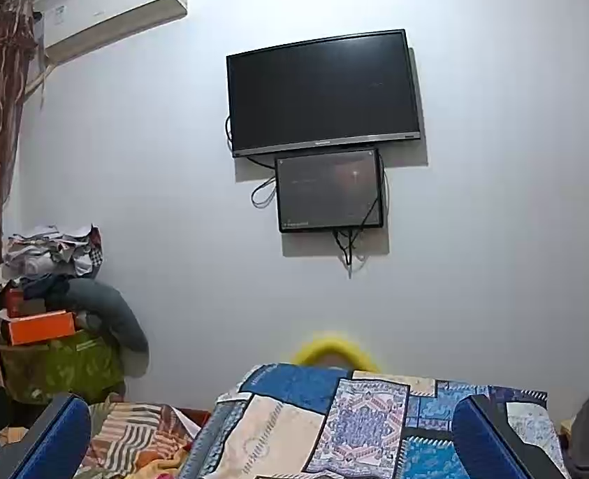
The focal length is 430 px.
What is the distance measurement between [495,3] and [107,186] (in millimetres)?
1920

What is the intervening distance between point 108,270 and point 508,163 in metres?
1.817

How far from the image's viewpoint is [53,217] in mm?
2028

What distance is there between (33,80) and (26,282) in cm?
127.2

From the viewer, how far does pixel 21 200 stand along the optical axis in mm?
2097

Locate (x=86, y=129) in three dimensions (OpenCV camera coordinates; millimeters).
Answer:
(-1041, -581, 1964)

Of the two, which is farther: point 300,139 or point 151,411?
point 300,139

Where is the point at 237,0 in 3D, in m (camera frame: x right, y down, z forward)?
(-0.236, -1.086, 1.728)

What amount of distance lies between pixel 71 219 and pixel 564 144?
2262 mm

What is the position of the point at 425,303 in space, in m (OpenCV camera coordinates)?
(0.499, 0.237, 1.580)

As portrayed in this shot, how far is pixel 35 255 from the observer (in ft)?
5.509

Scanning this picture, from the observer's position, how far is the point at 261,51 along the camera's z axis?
5.364 ft

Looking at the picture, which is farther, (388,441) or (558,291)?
(558,291)

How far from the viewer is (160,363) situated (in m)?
1.891

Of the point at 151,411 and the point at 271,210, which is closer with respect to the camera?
the point at 151,411

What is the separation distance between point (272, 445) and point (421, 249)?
1014 mm

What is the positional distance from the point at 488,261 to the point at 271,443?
1.105m

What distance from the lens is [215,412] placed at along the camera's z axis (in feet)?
2.870

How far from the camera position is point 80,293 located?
65.06 inches

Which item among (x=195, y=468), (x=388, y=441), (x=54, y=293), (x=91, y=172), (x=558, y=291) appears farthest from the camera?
(x=91, y=172)

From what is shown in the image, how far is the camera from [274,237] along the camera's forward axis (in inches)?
68.04

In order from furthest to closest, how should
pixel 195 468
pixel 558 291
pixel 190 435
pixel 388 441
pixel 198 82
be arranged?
pixel 198 82
pixel 558 291
pixel 190 435
pixel 388 441
pixel 195 468

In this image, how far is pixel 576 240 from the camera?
55.30 inches
